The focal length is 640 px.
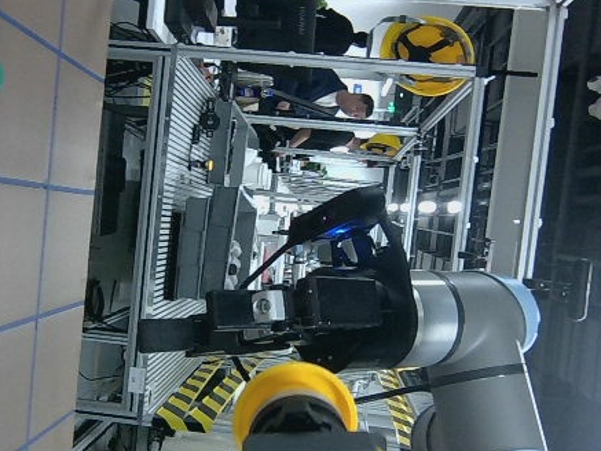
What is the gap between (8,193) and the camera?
99.3 centimetres

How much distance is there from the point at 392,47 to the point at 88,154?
3.712 ft

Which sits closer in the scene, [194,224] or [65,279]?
[65,279]

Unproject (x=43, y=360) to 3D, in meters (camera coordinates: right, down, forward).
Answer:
(-0.486, 0.256, 1.167)

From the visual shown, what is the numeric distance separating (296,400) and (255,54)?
1895mm

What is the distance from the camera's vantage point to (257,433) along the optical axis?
16.7 cm

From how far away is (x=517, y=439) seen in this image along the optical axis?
1.552 ft

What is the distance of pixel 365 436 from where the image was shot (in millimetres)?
152

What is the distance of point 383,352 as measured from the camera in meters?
0.41

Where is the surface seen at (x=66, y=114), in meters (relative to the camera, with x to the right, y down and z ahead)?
(-0.437, -0.207, 1.182)

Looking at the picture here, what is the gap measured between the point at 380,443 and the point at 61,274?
3.874 feet

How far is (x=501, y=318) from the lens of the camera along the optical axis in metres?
0.51

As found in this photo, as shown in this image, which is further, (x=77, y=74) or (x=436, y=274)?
(x=77, y=74)

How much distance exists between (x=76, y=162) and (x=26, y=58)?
0.27 metres

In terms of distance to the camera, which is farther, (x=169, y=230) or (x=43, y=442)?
(x=169, y=230)

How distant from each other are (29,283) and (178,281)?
100.4 centimetres

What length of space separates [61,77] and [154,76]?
0.85 meters

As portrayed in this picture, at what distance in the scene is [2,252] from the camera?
3.221 feet

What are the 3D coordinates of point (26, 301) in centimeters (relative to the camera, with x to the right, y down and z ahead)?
(-47.8, 13.3, 108.4)

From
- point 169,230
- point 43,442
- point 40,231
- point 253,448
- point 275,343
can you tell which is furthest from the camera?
point 169,230

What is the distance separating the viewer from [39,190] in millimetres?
1100

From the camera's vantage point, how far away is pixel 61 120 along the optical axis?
3.818ft

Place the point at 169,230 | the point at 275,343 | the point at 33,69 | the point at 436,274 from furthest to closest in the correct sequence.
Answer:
the point at 169,230 → the point at 33,69 → the point at 436,274 → the point at 275,343
